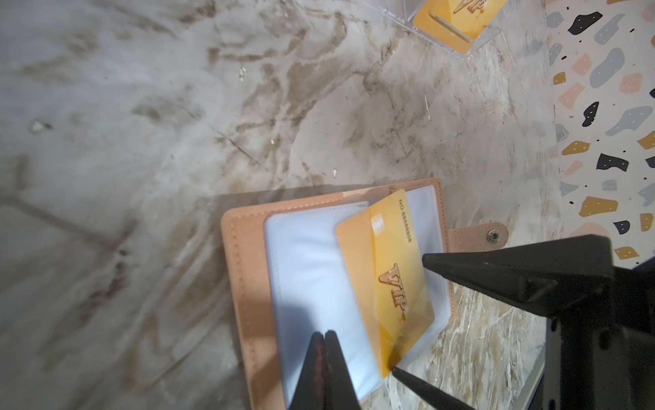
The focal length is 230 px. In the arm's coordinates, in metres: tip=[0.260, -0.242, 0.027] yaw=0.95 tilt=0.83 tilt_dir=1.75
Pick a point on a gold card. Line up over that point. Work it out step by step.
Gold card: pixel (376, 236)
Spot straight below the gripper: (302, 330)
Error right in the picture: about 0.037 m
Error up in the picture: about 0.041 m
Picture right, in the arm's axes = (cos(yaw), sin(yaw)) = (cos(0.95), sin(0.95)) = (0.582, 0.813)
Picture up, in the arm's axes = (-sin(yaw), cos(yaw)) = (-0.813, 0.582)
Move = error right * picture right + error up * picture up = 0.037 * (0.582, 0.813) + 0.041 * (-0.813, 0.582) = (-0.012, 0.054) m
Target = tip + move = (0.260, -0.242) + (-0.012, 0.054) = (0.248, -0.188) m
Length of the move = sqrt((-0.012)^2 + 0.054^2) = 0.055 m
Lined up before the move (within 0.02 m)? 0.055 >= 0.02, so no
